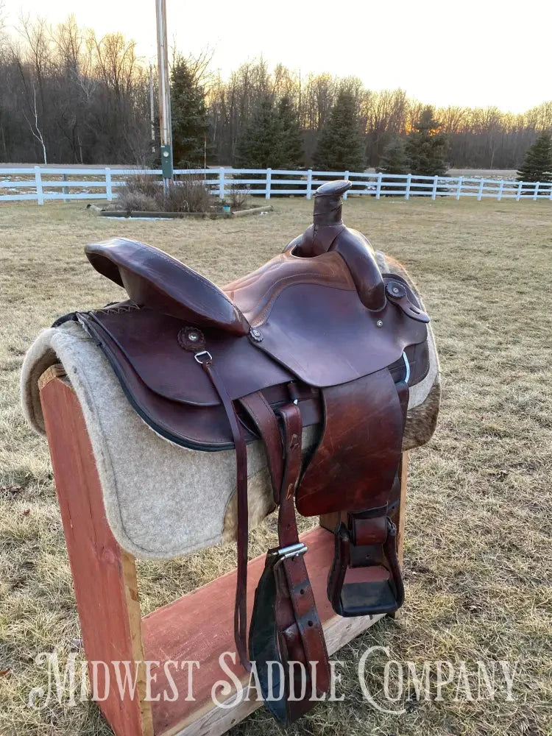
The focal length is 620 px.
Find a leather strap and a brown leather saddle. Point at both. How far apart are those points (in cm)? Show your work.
Leather strap: pixel (286, 584), depth ≈ 103.2 cm
Brown leather saddle: pixel (269, 398), depth ≈ 100.3 cm
Difference in the image plane ≈ 30.9 cm
Depth difference = 103.2 − 100.3 = 2.9 cm
Total distance = √(difference in the image plane² + depth difference²) = √(30.9² + 2.9²) = 31.0 cm
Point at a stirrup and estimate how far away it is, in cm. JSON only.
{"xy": [363, 575], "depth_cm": 129.4}
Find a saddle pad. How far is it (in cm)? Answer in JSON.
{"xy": [171, 468], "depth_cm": 92.8}
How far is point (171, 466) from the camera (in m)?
0.93
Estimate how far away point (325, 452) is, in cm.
104.9
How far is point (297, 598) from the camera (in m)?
1.03
